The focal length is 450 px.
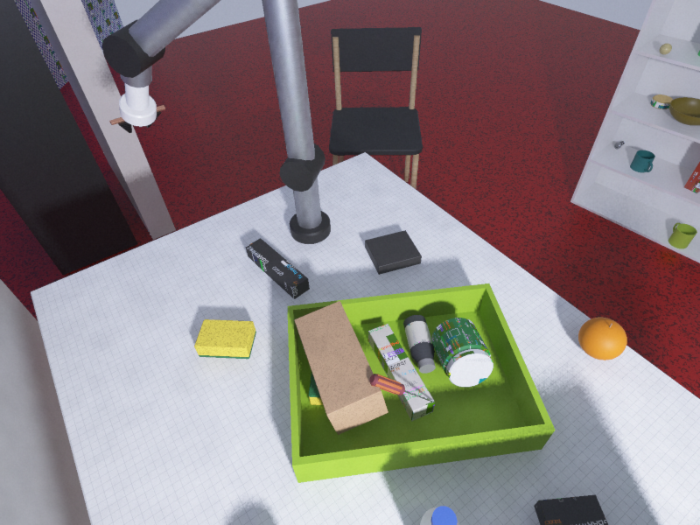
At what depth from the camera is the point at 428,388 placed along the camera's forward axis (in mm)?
819

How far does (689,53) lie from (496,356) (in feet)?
6.028

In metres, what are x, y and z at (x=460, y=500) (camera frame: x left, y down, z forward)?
(-0.169, 0.365, 0.690)

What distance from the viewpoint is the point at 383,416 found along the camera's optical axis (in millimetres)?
784

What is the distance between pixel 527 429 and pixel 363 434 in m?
0.261

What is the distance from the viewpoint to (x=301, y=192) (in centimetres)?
100.4

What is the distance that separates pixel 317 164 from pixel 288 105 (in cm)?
14.9

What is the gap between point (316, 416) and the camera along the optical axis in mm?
787

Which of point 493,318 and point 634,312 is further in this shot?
point 634,312

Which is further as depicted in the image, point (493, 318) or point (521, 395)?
point (493, 318)

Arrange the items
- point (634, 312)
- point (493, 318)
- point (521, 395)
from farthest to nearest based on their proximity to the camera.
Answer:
point (634, 312) > point (493, 318) > point (521, 395)

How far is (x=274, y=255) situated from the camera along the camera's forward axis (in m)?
1.021

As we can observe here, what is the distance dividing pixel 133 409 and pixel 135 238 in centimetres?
172.9

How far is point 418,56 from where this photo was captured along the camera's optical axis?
2.163 metres

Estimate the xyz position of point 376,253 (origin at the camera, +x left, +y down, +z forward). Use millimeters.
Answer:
(-61, -21, 1030)

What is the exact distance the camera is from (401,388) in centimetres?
71.0

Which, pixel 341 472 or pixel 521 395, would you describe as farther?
pixel 521 395

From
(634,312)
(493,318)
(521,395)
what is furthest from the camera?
(634,312)

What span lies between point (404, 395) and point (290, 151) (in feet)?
1.748

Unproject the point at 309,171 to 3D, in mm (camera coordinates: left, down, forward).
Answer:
(85, -189, 941)

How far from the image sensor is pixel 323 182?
126.8cm

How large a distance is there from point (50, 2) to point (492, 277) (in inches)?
69.33

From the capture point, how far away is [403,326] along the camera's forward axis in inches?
36.00
